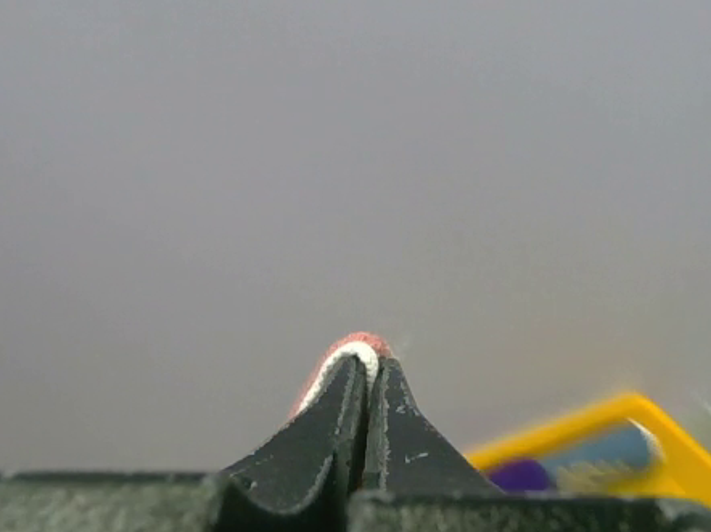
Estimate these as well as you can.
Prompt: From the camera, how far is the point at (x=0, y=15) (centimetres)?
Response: 36.1 cm

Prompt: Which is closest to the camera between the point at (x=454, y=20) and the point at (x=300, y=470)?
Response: The point at (x=300, y=470)

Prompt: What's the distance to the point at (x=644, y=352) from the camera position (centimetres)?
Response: 68.5 cm

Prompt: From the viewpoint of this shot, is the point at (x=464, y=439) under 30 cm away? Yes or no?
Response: No

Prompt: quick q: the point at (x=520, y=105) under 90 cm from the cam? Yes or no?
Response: Yes

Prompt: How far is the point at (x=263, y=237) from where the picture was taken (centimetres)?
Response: 46.8 cm

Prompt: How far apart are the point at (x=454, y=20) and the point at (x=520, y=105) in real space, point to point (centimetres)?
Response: 8.8 cm

